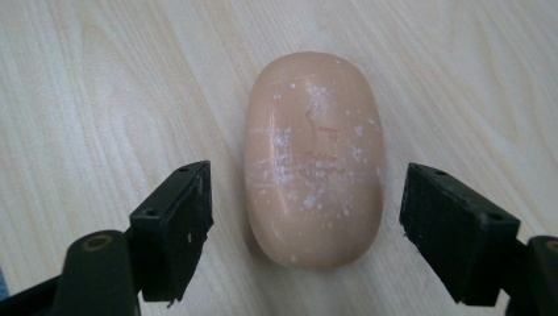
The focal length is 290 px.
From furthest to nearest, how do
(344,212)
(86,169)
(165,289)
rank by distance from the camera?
(86,169) > (344,212) > (165,289)

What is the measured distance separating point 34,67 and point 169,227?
129 millimetres

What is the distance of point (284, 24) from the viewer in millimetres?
148

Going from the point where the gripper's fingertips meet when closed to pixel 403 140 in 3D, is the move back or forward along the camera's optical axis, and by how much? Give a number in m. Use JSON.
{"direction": "forward", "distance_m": 0.029}

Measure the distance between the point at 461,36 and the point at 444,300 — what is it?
0.135 meters

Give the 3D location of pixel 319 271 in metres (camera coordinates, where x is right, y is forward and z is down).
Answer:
(0.018, 0.128, 0.051)

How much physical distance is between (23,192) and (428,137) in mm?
190

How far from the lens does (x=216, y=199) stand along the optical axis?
0.131 m

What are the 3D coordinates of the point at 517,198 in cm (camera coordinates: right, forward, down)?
(11.7, 13.9, 2.0)

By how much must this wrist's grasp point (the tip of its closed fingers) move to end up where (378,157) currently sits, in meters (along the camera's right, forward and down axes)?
(0.031, 0.003, -0.007)

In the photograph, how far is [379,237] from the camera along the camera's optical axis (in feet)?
0.436

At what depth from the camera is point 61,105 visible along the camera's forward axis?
133mm

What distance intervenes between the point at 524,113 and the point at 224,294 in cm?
17.4

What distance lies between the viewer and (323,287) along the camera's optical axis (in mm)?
127

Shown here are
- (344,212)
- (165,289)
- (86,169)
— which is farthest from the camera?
(86,169)

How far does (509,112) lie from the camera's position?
0.482 feet

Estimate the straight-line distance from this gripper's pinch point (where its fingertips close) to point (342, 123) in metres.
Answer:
0.026

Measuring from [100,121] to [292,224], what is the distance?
0.101 meters

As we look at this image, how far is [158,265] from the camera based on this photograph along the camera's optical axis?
6.5cm

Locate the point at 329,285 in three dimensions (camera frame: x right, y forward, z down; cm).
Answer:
(2.3, 12.8, 5.7)

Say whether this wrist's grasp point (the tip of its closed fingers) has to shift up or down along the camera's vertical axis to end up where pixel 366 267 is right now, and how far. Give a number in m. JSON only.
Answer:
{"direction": "down", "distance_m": 0.044}

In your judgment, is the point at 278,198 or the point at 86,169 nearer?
the point at 278,198

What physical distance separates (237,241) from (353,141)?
67 millimetres

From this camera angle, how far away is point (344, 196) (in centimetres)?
10.8

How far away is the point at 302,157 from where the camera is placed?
0.359 ft

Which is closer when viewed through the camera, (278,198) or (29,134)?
(278,198)

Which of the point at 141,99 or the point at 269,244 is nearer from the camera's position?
the point at 269,244
